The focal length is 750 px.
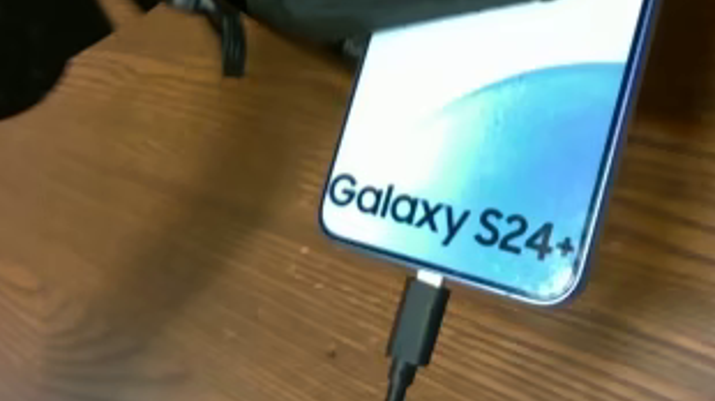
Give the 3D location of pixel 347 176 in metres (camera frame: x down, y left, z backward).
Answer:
(-0.007, 0.002, -0.201)

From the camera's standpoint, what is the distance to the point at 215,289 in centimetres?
38.8

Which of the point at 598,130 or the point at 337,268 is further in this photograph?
the point at 337,268

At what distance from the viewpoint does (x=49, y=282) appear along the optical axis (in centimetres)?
51.2

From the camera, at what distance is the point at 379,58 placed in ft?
0.67

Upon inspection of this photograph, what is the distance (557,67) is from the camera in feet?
0.57

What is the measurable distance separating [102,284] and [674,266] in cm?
34.5

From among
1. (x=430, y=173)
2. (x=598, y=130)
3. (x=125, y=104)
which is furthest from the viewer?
(x=125, y=104)

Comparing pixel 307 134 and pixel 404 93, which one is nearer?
pixel 404 93

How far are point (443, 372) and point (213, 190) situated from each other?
17.9 centimetres

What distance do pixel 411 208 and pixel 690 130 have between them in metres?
0.11

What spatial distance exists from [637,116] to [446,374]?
0.12 m

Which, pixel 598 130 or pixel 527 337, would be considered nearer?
pixel 598 130

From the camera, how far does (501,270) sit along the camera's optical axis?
172mm

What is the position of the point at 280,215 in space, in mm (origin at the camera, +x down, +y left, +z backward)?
(7, 37, -365)

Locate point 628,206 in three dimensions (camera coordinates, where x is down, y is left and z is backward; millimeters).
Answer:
(2, -91, -246)

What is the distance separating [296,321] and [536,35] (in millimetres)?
203

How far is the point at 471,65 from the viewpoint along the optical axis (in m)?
0.19

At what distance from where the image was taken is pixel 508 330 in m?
0.27

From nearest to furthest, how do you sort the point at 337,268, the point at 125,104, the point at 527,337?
1. the point at 527,337
2. the point at 337,268
3. the point at 125,104

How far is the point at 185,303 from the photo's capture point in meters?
0.40

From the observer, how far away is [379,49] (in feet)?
0.67

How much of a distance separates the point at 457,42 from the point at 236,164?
0.23 meters
